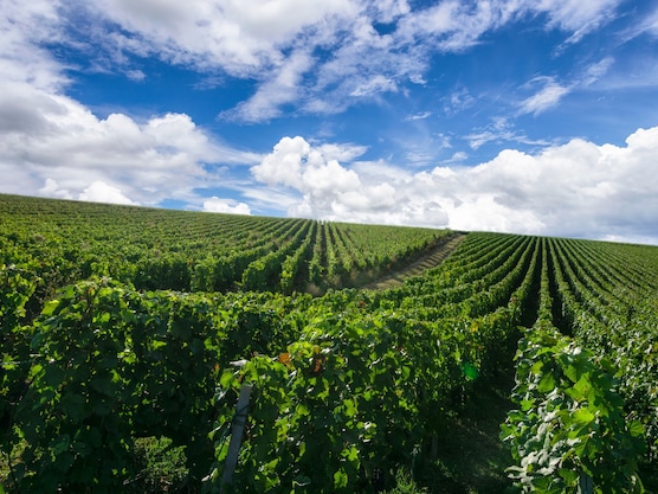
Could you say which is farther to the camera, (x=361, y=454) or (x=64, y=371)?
(x=361, y=454)

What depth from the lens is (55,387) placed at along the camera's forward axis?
339 centimetres

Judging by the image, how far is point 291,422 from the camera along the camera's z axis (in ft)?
11.8

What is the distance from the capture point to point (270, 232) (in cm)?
4791

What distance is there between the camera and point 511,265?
42.3 metres

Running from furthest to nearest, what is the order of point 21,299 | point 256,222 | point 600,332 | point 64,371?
1. point 256,222
2. point 600,332
3. point 21,299
4. point 64,371

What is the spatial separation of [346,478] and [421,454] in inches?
136

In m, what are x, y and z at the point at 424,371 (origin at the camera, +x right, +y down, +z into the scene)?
(1.40, 1.83, 5.76)

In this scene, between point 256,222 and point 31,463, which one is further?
point 256,222

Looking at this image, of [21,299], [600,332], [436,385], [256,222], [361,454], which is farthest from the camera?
[256,222]

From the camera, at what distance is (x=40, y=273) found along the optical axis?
13907 mm

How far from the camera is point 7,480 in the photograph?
4250mm

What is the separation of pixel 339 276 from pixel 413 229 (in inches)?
1842

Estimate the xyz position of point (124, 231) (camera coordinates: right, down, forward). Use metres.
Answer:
(-18.86, -1.42, 36.85)

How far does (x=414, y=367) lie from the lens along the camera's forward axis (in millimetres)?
5599

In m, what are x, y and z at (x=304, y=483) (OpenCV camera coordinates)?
(-0.19, 1.89, 3.14)

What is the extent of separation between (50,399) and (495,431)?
822 centimetres

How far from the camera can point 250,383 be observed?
10.8ft

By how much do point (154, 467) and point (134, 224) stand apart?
45.0 meters

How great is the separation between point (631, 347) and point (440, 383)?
14.7ft

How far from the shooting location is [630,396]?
7.37m

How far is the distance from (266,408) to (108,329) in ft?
6.18
